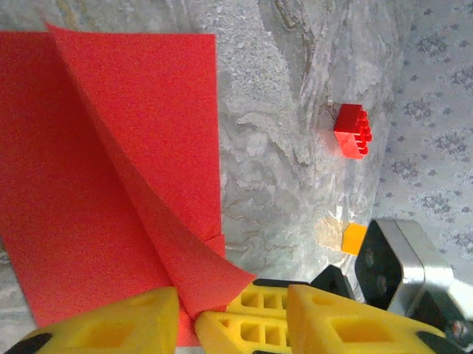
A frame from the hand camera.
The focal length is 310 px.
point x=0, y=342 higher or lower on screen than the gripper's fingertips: lower
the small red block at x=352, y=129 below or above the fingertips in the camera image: above
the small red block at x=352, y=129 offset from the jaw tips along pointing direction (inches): 9
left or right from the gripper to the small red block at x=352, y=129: right
